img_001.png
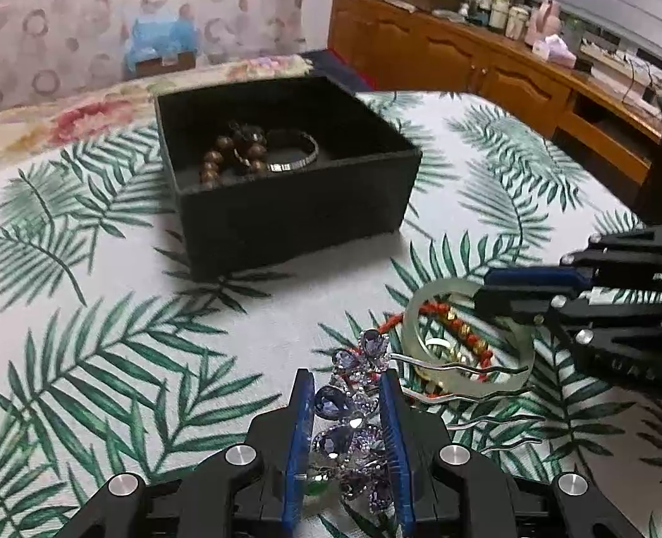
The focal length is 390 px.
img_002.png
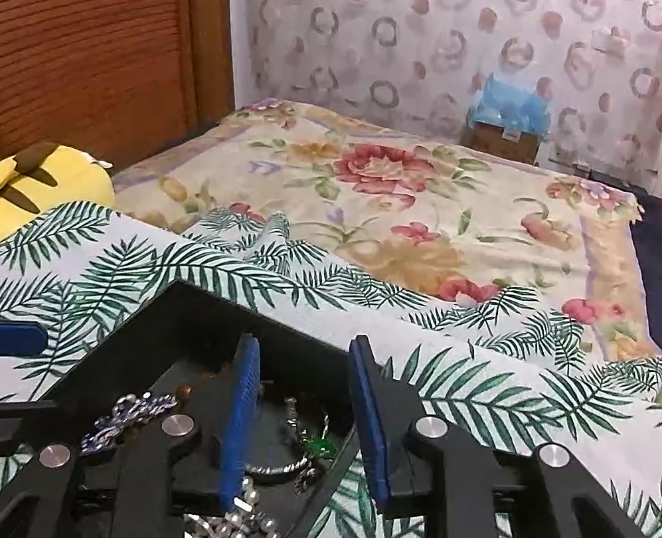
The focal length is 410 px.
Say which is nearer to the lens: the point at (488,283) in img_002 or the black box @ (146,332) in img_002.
the black box @ (146,332) in img_002
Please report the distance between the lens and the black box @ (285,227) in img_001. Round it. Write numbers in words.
eight inches
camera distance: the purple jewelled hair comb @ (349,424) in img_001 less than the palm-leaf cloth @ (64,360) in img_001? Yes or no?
yes
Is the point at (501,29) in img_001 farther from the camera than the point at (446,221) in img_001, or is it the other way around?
the point at (501,29) in img_001
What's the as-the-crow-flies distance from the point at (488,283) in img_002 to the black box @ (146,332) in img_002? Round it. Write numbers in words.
twenty-six inches
